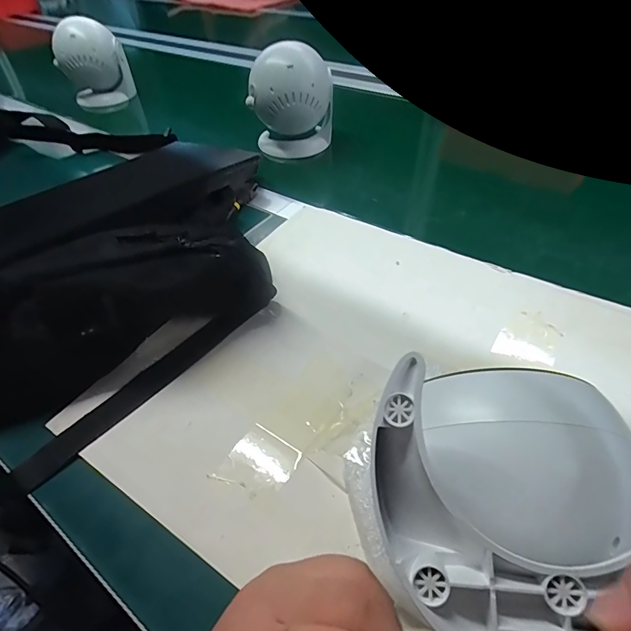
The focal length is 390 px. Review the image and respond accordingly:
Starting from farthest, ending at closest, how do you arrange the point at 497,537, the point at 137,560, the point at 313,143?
the point at 313,143 > the point at 137,560 > the point at 497,537

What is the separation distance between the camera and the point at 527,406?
0.165 m

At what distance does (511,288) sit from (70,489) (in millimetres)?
394

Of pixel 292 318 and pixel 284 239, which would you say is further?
pixel 284 239

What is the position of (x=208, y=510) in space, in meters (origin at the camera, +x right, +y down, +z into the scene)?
(-0.068, 0.124, 0.248)

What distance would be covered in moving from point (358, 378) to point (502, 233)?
0.264m

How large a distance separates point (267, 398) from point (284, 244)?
196 mm

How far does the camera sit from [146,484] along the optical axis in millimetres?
262

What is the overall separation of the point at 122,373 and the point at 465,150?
2.141ft

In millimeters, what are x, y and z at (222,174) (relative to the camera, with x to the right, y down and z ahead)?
(-108, -165, 457)

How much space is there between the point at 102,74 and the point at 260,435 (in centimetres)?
78.3

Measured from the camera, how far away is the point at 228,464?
26.8 centimetres

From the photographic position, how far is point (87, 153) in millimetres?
623

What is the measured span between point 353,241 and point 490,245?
14.8cm

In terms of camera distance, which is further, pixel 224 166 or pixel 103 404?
pixel 224 166

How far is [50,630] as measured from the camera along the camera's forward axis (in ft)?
1.998

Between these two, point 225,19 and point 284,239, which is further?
point 225,19

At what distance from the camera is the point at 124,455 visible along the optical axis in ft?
0.907

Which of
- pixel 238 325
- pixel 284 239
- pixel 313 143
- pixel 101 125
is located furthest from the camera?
pixel 101 125

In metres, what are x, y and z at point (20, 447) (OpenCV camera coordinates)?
(-0.219, 0.098, 0.291)

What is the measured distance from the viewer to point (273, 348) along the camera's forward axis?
339 millimetres

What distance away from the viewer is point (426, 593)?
0.129 meters

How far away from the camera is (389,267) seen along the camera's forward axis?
15.89 inches
